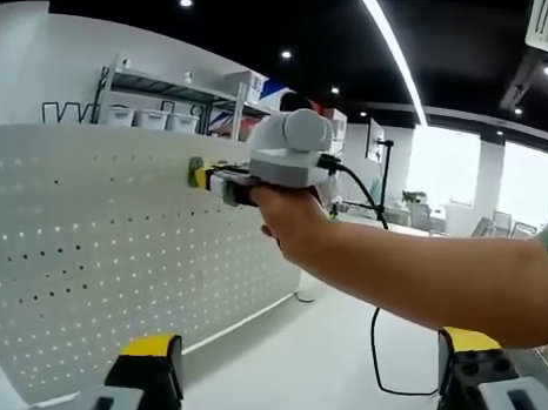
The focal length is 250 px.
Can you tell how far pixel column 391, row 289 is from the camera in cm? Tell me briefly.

Roughly 18 cm.

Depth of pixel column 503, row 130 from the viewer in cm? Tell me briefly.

About 352 cm from the camera.

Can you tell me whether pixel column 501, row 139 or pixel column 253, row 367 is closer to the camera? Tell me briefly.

Pixel column 253, row 367 is nearer.

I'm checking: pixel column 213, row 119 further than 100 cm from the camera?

Yes.

